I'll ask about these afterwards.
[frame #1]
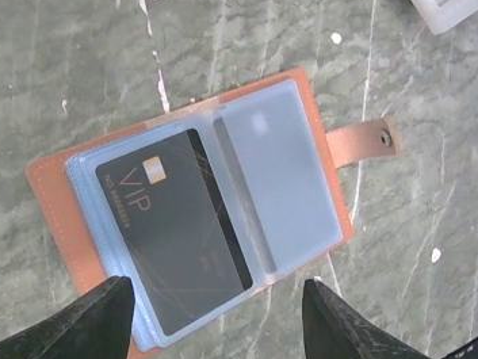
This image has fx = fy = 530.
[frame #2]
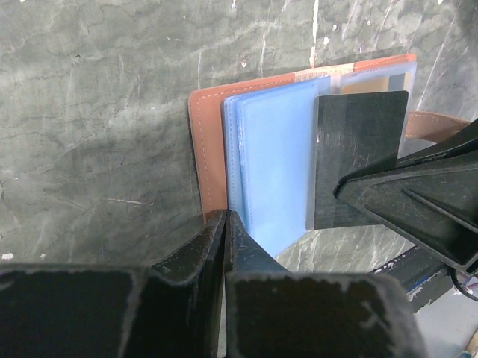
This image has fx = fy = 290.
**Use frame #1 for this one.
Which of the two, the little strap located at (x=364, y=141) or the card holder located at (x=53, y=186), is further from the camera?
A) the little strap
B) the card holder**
A

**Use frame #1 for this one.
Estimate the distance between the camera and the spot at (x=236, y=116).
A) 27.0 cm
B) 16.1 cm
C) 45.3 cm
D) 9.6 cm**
A

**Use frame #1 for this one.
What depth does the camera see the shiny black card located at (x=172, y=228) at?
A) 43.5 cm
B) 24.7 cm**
B

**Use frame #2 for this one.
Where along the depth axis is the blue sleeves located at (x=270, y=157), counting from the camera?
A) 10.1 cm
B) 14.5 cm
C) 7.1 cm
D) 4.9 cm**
B

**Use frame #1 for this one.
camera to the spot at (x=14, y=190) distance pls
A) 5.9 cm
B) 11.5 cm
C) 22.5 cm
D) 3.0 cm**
C

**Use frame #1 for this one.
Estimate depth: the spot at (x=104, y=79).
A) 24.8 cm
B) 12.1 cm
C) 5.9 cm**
A

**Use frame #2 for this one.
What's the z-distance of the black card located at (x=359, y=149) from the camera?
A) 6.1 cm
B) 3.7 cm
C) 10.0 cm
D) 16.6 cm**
D

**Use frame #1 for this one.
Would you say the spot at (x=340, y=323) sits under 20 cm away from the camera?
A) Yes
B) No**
A

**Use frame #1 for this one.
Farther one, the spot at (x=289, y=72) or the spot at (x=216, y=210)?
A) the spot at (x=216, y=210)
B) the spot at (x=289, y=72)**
B

